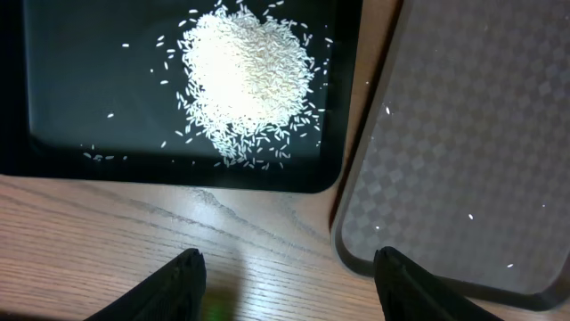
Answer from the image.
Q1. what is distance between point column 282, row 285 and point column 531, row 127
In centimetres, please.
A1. approx. 30.3 centimetres

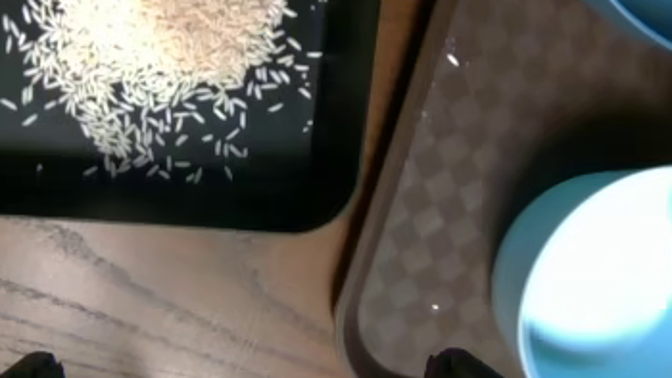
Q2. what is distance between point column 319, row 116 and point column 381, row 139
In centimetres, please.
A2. approx. 3.1 centimetres

